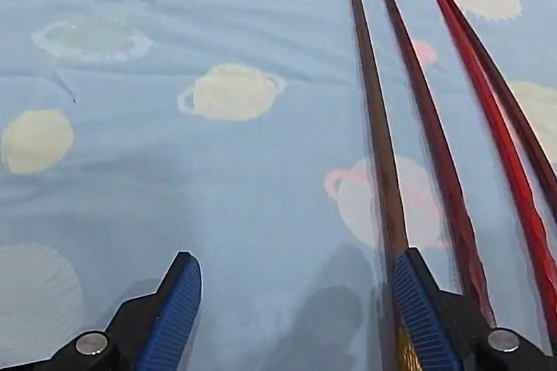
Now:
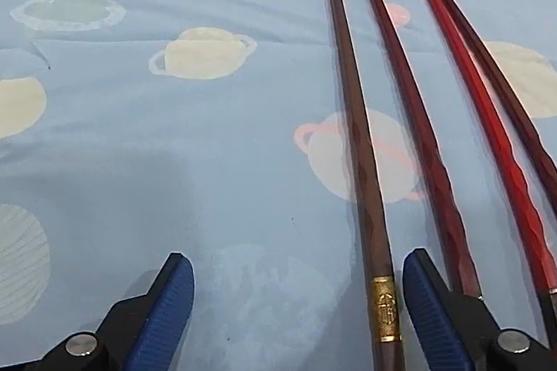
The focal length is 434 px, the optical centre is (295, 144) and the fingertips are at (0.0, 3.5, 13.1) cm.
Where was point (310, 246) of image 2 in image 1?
[341, 298]
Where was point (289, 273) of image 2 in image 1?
[322, 323]
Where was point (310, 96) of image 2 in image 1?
[339, 140]
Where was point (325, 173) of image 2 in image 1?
[354, 222]
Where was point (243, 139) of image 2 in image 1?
[274, 185]
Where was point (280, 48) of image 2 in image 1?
[309, 88]
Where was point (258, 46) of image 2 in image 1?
[287, 86]
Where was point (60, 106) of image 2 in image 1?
[88, 143]
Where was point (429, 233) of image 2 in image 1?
[453, 282]
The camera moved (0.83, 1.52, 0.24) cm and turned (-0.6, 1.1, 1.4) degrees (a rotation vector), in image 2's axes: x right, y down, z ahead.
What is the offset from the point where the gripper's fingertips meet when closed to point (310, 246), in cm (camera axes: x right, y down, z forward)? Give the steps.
Same point in image 1: (341, 298)
Lens distortion: too large to triangulate
Estimated depth ≈ 13.2 cm
Right of the camera = (x - centre x) * depth / focal length = (310 - 295) * 13.2 / 434 = 0.5 cm
Down from the camera = (y - centre y) * depth / focal length = (246 - 144) * 13.2 / 434 = 3.1 cm
Offset = (right, down, depth) - fingertips = (0.5, 3.1, 13.2) - (0.0, 3.5, 13.1) = (0.5, -0.4, 0.1) cm
Between the fingers? yes
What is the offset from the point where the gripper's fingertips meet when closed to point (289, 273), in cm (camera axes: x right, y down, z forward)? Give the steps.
Same point in image 1: (322, 323)
Lens distortion: too large to triangulate
Estimated depth ≈ 12.6 cm
Right of the camera ≈ -0.2 cm
Down from the camera ≈ 3.9 cm
Offset = (right, down, depth) - fingertips = (-0.2, 3.9, 12.6) - (0.0, 3.5, 13.1) = (-0.2, 0.4, -0.5) cm
Between the fingers? yes
